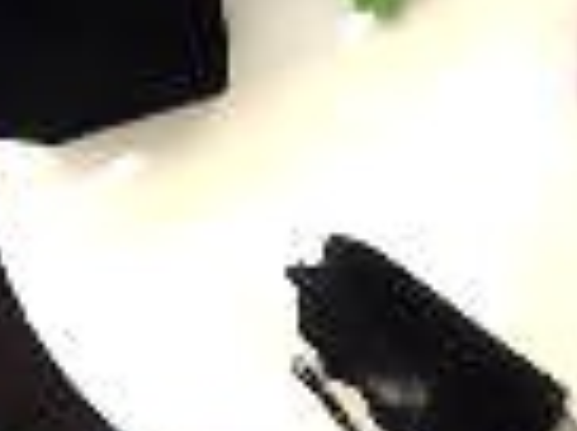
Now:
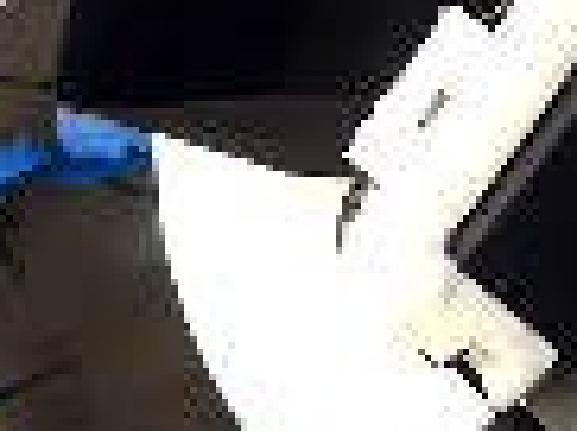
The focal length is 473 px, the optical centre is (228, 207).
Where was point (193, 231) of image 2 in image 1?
[9, 221]
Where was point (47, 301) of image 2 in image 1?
[1, 360]
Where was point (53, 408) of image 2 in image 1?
out of view
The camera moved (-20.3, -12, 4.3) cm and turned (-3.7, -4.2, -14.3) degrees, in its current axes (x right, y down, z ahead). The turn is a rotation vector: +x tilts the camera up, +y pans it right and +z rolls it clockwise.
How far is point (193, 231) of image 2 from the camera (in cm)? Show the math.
Match in image 1: (9, 221)
Lens distortion: too large to triangulate
Depth ≈ 59.3 cm
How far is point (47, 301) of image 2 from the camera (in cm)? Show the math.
Match in image 1: (1, 360)
Lens distortion: too large to triangulate
Depth ≈ 215.7 cm
